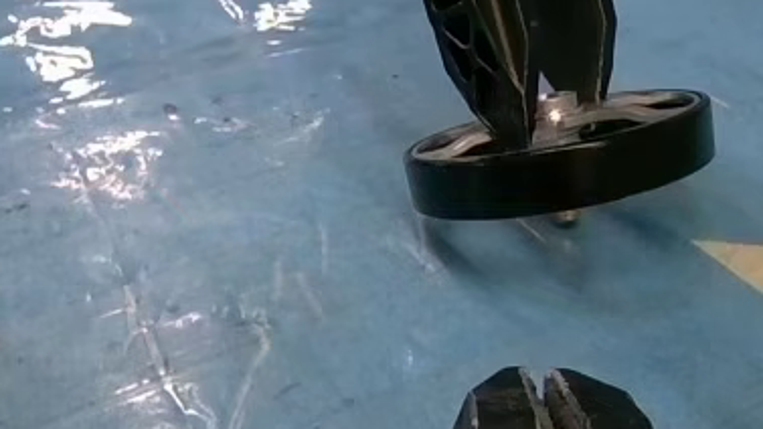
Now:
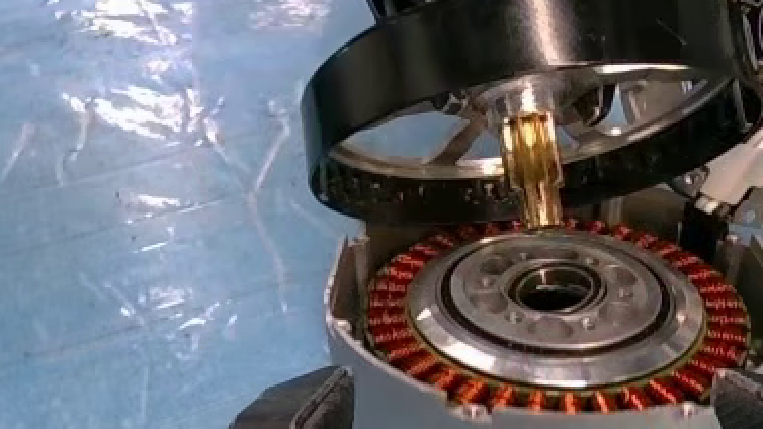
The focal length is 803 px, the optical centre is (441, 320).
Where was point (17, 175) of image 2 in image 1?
out of view
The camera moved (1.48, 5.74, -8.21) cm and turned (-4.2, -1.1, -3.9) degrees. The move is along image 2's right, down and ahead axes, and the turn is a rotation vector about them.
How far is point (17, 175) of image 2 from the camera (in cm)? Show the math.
Match in image 1: out of view, so can't triangulate
Depth by eye: about 26.9 cm
